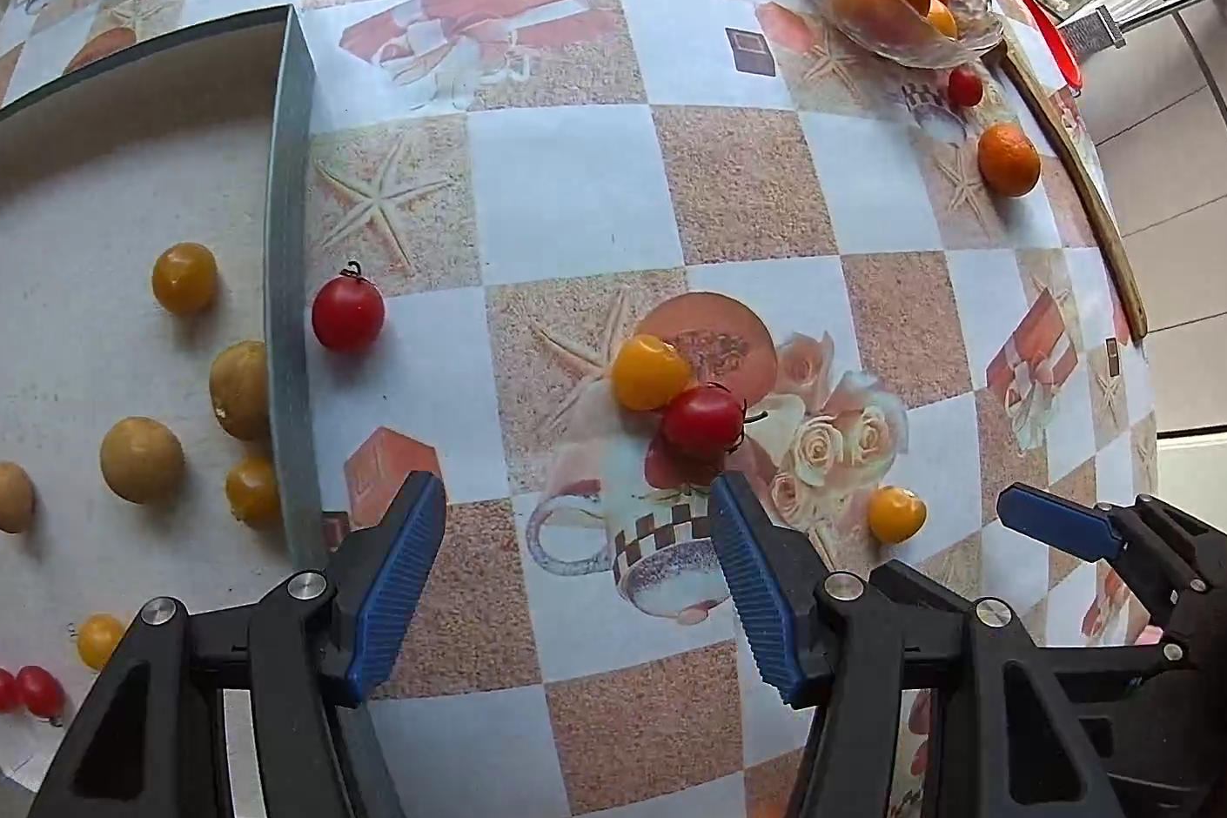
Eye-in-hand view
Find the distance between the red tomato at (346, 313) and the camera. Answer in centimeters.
around 13.8cm

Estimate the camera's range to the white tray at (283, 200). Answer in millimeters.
around 130mm

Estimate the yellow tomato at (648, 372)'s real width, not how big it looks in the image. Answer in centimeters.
around 2.3cm

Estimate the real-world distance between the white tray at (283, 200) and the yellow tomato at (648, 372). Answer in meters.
around 0.115m

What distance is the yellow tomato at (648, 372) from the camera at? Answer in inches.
around 5.9in

